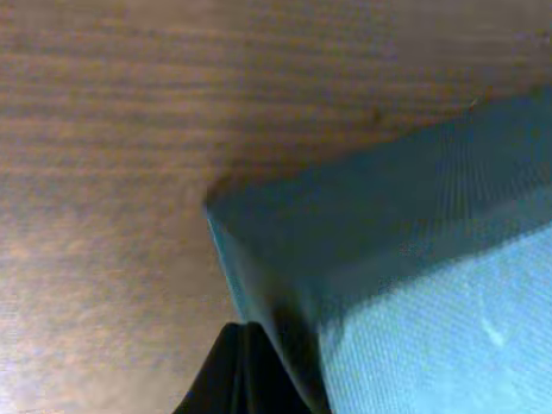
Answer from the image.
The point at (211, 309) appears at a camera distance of 13.6 centimeters.
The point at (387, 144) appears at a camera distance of 14.7 centimeters.
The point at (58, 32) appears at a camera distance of 10.6 centimeters.
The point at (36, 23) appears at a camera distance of 10.3 centimeters.
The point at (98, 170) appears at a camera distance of 11.5 centimeters.
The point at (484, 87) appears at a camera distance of 15.7 centimeters.
